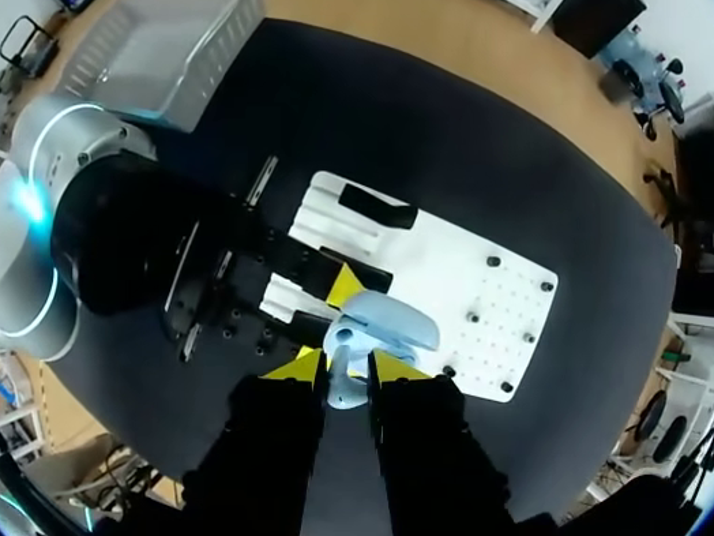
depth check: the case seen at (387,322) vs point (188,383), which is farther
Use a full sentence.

Comparing the case seen at (387,322) with point (188,383), the object at greater depth is point (188,383).

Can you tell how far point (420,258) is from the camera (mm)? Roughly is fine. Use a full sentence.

Point (420,258) has a depth from the camera of 272 mm.

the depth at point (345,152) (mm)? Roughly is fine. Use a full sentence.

The estimated depth of point (345,152) from the camera is 273 mm.

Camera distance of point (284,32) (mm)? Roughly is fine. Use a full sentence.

From the viewpoint of this photo, point (284,32) is 270 mm away.

